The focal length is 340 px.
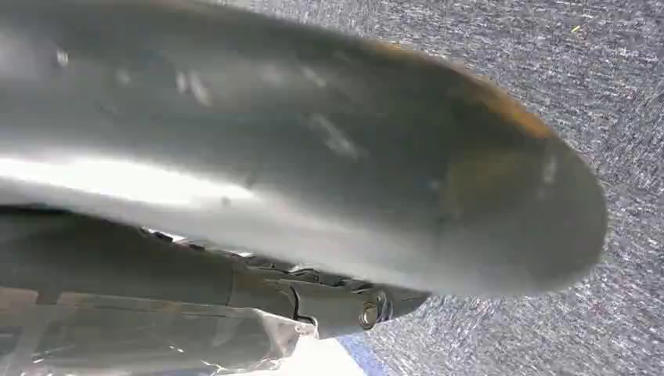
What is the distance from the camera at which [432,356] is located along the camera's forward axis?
0.761m

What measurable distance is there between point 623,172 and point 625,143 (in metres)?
0.039

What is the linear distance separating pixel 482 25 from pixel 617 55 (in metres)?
0.190

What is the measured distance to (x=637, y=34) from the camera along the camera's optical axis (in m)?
0.412

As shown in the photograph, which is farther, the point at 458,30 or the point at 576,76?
the point at 458,30

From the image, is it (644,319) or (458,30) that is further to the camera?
(458,30)

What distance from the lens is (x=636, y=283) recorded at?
18.11 inches

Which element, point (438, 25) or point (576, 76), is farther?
point (438, 25)

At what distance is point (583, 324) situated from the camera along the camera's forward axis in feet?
1.702

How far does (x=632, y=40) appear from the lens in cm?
41.6

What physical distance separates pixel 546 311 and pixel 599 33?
1.386 ft

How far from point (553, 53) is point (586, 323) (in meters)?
0.408

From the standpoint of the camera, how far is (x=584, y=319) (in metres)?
0.517

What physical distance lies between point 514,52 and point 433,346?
613mm

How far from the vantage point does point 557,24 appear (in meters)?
0.470

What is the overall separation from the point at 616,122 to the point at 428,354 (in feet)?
1.936

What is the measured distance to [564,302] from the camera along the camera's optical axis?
1.749 feet

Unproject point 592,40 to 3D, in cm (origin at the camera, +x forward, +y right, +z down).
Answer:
(44.4, 34.4, -19.9)

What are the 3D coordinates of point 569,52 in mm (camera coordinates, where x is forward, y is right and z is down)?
(464, 328, -190)

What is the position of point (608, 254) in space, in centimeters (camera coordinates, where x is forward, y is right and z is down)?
(47.4, 39.1, 9.0)

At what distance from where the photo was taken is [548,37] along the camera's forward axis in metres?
0.479
